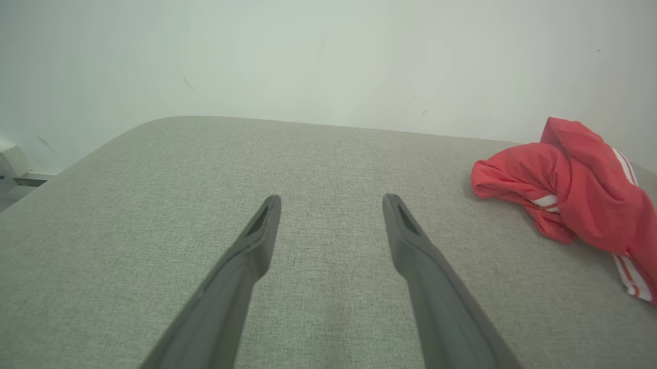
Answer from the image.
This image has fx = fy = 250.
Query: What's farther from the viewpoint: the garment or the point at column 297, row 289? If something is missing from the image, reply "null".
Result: The garment
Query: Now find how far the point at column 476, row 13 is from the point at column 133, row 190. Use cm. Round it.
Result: 70 cm
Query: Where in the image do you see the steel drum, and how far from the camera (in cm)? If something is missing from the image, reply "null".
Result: null
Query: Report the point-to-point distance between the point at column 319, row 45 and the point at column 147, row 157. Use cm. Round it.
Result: 43 cm
